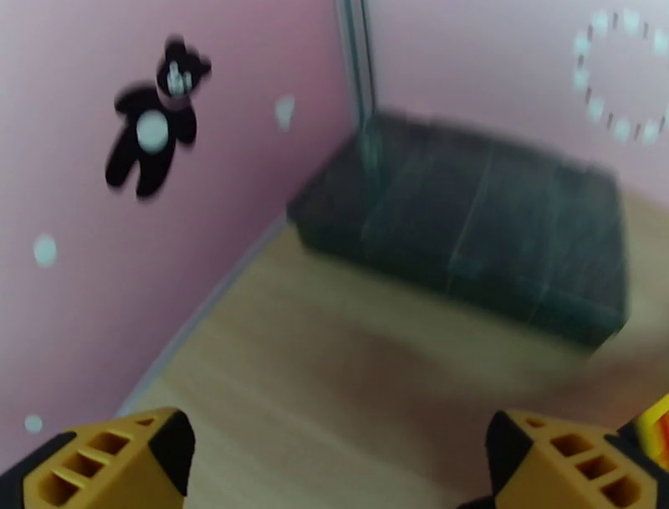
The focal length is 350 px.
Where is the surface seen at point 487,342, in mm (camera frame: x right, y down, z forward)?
(119, 65, 256)

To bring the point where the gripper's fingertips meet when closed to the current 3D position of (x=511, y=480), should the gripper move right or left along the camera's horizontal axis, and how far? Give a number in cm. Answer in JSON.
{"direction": "right", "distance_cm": 4.6}

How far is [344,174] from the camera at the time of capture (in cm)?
32.3

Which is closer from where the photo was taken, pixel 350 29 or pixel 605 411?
pixel 605 411

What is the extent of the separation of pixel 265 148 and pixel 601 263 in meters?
0.362

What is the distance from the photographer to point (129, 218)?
0.266 meters

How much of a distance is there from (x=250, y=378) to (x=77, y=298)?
0.553 ft

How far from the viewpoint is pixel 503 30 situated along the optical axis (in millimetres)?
321

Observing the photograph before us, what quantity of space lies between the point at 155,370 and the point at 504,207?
1.159ft

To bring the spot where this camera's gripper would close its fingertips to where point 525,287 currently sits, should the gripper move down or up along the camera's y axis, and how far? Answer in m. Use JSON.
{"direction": "up", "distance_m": 0.030}

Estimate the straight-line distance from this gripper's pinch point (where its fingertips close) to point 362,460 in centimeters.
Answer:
15.2

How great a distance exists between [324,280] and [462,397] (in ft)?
0.519

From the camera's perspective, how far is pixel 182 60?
25.5 cm

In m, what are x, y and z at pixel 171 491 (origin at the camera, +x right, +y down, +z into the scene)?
(-0.044, 0.060, 0.069)

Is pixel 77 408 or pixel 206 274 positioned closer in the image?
pixel 77 408

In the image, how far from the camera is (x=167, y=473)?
0.069m

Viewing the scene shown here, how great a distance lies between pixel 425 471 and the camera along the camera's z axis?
7.90 inches

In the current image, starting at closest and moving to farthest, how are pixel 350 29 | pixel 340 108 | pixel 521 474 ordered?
pixel 521 474 → pixel 350 29 → pixel 340 108

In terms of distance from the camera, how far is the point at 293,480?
208mm

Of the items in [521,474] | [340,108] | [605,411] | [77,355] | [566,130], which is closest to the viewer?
[521,474]

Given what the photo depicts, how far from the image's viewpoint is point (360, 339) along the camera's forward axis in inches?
10.88

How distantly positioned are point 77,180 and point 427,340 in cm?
30.8

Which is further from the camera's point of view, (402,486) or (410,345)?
(410,345)

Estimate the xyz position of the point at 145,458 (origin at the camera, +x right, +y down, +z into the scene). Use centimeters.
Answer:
(-4.4, 4.5, 6.1)

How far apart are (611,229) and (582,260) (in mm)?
60

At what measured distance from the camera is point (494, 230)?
0.831 ft

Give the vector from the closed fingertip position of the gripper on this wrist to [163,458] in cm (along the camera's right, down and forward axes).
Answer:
(-4.6, 0.1, -2.2)
